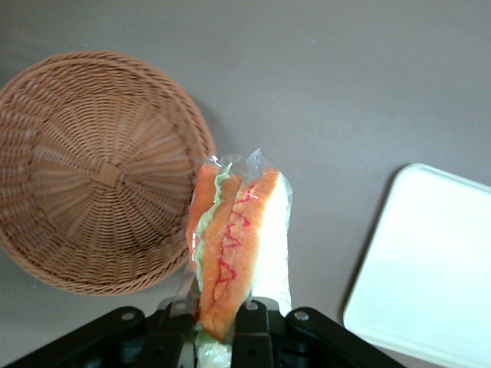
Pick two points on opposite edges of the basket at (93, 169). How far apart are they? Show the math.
True span ≈ 28.9 cm
Opposite edges: (107, 52), (107, 295)
Span in the image = 295 - 52 = 243 px
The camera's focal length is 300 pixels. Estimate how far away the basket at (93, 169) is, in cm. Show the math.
Distance from the camera = focal length * true span / span in the image = 300 * 28.9 / 243 = 35.7 cm
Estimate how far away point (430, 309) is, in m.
0.43
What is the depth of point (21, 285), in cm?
42.2
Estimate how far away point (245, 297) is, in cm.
11.9
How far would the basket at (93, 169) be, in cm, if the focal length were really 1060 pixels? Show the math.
Distance from the camera = focal length * true span / span in the image = 1060 * 28.9 / 243 = 126.1 cm
